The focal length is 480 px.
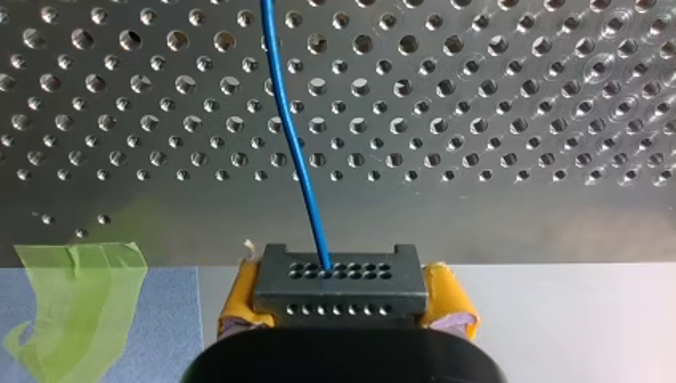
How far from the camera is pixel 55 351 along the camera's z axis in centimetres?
27.2

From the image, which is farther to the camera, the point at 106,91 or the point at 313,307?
the point at 106,91

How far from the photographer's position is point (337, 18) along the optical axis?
0.674ft

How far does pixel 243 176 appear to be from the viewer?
253 millimetres

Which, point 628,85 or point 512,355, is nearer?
point 628,85

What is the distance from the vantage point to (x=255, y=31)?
20.6 cm

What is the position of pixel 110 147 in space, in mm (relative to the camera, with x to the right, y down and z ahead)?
(-114, -28, 239)

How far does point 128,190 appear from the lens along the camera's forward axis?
0.26 meters

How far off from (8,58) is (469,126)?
0.21m

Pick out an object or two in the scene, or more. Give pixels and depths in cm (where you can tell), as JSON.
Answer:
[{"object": "blue cable", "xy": [295, 144]}, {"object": "black connector", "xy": [338, 280], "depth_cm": 11.9}, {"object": "perforated table", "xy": [493, 120], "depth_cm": 23.9}]

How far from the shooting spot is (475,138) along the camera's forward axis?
0.801 ft

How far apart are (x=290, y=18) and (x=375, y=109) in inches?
2.28

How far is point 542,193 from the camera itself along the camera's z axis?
269 millimetres

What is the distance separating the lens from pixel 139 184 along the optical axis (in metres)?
0.25

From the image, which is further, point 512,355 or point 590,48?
point 512,355

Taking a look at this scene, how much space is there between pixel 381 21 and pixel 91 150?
0.506ft

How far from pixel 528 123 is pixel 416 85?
0.203ft

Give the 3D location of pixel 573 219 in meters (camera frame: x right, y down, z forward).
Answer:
(0.137, 0.008, 0.282)
